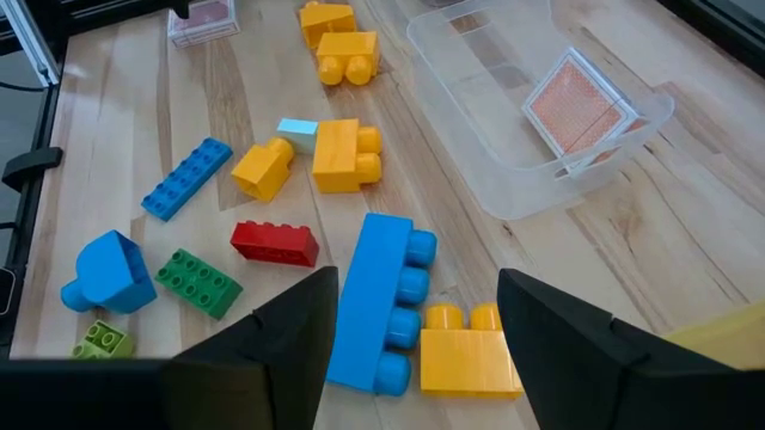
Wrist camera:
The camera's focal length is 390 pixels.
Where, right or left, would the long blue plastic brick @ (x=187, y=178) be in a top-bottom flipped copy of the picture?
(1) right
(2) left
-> 2
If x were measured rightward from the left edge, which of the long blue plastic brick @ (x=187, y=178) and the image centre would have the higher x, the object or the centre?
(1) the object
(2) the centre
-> 2
